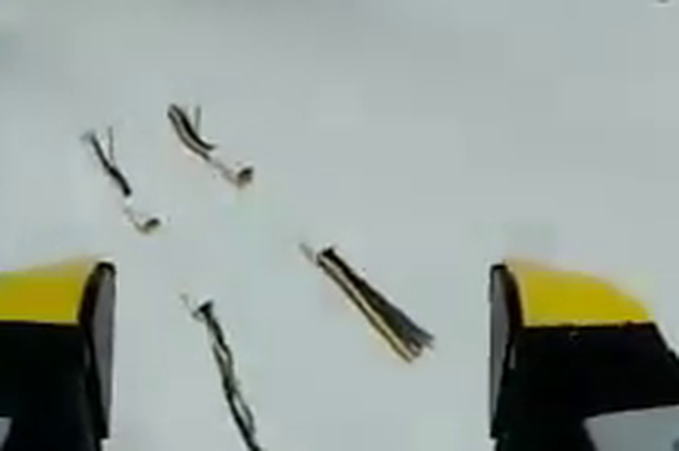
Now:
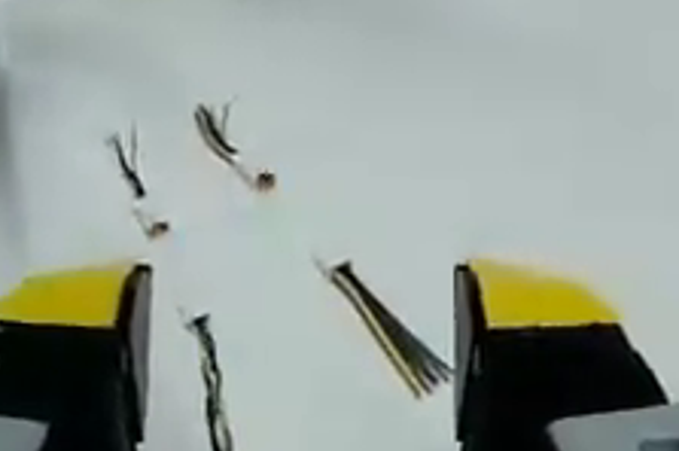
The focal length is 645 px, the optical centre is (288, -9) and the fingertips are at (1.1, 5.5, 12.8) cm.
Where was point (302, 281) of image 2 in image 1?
[292, 267]
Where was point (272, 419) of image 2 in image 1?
[282, 392]
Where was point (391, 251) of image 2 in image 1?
[368, 236]
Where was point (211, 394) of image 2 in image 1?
[226, 373]
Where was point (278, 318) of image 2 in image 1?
[275, 302]
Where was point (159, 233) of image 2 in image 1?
[151, 229]
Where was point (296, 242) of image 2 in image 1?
[282, 231]
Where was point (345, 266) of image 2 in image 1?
[330, 251]
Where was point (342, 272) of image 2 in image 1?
[328, 257]
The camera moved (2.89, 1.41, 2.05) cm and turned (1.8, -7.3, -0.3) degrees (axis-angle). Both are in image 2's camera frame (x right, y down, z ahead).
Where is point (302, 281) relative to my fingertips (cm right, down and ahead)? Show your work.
Match in image 1: (292, 267)
Lens distortion: significant, but it mostly cancels in the depth
With the camera's turn undone = (292, 267) rotated by (-1.8, 7.3, 0.3) degrees = (374, 294)
Parallax in x = 374 − 302 = 72 px
Pixels from centre = 374 − 288 = 86 px
Depth = (focal length × move right − pixels from centre × move ahead) / parallax = (645 × 2.89 − 86 × 2.05) / 72 = (1864.05 − 176.3) / 72 = 1687.75 / 72 = 23.4 cm
Right of the camera ≈ 0.6 cm
Down from the camera ≈ 11.3 cm
Offset = (right, down, depth) − fingertips = (0.6, 11.3, 23.4) − (1.1, 5.5, 12.8) = (-0.5, 5.8, 10.6) cm
Between the fingers? no
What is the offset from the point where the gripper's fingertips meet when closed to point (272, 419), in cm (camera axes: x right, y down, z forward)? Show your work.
Match in image 1: (282, 392)
Lens distortion: significant, but it mostly cancels in the depth
With the camera's turn undone = (282, 392) rotated by (-1.8, 7.3, 0.3) degrees = (363, 424)
Parallax in x = 363 − 272 = 91 px
Pixels from centre = 363 − 288 = 75 px
Depth = (focal length × move right − pixels from centre × move ahead) / parallax = (645 × 2.89 − 75 × 2.05) / 91 = (1864.05 − 153.75) / 91 = 1710.3 / 91 = 18.8 cm
Right of the camera ≈ -0.6 cm
Down from the camera ≈ 14.8 cm
Offset = (right, down, depth) − fingertips = (-0.6, 14.8, 18.8) − (1.1, 5.5, 12.8) = (-1.7, 9.3, 6.0) cm
Between the fingers? no
